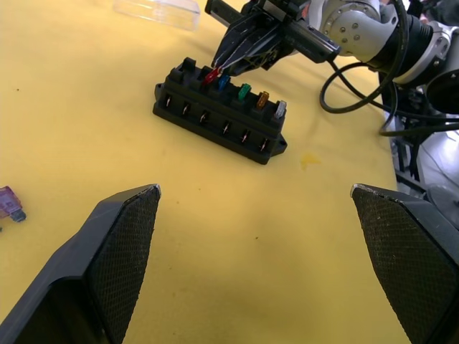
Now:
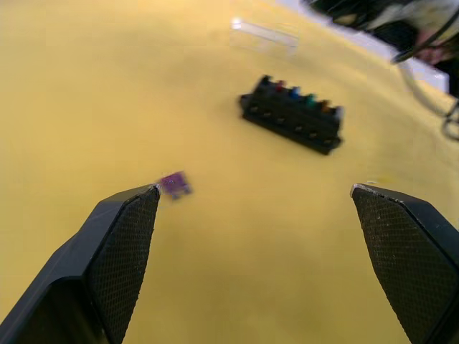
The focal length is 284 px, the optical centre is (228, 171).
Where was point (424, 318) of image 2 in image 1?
on the gripper
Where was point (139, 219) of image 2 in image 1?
on the gripper
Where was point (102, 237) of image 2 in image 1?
on the gripper
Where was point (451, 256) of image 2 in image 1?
on the gripper
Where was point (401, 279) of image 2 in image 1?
on the gripper
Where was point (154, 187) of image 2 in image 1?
on the gripper
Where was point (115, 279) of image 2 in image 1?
on the gripper
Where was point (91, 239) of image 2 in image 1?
on the gripper
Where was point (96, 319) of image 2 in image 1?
on the gripper
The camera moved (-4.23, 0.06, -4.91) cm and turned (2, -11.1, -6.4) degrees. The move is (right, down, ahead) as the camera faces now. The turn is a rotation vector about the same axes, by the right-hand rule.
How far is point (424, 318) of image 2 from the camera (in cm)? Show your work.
Same point in image 1: it moves with the camera, so can't triangulate
Depth ≈ 6.5 cm
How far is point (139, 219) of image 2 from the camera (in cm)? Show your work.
Same point in image 1: it moves with the camera, so can't triangulate
Depth ≈ 8.3 cm
